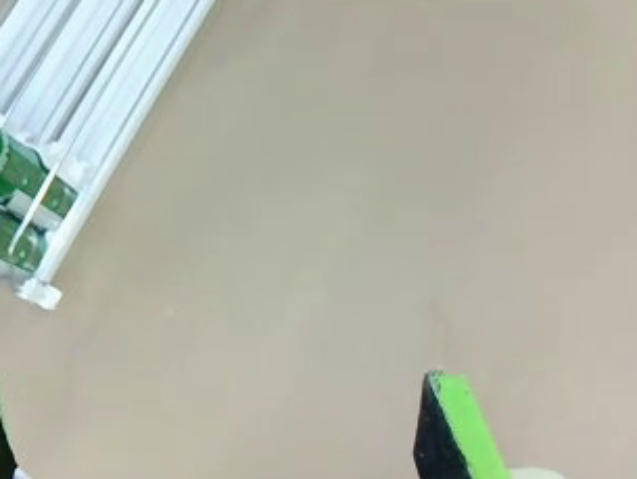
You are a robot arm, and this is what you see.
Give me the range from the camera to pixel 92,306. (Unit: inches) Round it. Estimated at 24 in.
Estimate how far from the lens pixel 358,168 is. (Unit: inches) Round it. 23 in or so.
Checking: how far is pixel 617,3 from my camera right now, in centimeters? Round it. Its depth is about 58 cm.
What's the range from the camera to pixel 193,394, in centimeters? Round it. 57 cm from the camera.
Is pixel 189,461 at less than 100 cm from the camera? Yes
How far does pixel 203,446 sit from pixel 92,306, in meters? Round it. 0.15 m
